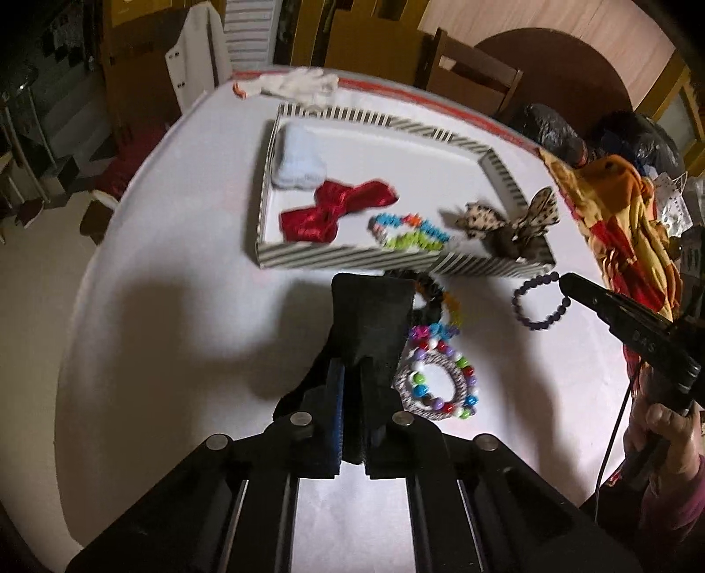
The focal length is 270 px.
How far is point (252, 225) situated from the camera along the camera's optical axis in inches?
8.97

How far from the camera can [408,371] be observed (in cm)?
19.8

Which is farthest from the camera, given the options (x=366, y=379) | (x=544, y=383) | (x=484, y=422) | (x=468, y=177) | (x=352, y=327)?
(x=468, y=177)

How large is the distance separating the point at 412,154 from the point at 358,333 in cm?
30.4

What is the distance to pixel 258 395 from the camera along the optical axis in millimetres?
172

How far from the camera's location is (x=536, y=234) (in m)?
0.280

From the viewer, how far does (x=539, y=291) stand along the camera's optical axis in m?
0.288

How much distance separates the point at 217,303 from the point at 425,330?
0.547ft

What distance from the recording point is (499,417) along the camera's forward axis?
205mm

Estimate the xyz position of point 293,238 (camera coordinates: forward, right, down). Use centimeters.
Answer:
(21.5, -4.9, -4.7)

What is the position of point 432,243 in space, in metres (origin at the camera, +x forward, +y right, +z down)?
(0.259, 0.078, -0.052)

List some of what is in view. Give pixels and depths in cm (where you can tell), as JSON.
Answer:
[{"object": "black pouch", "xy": [372, 318], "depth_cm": 14.3}, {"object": "purple bracelet", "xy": [540, 304]}]

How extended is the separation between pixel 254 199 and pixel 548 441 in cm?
40.1

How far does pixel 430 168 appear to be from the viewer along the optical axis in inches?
12.91

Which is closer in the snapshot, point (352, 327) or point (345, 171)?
point (352, 327)

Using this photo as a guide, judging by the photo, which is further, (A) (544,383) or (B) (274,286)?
(A) (544,383)

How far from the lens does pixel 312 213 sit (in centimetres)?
22.3

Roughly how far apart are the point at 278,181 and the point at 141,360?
197 mm
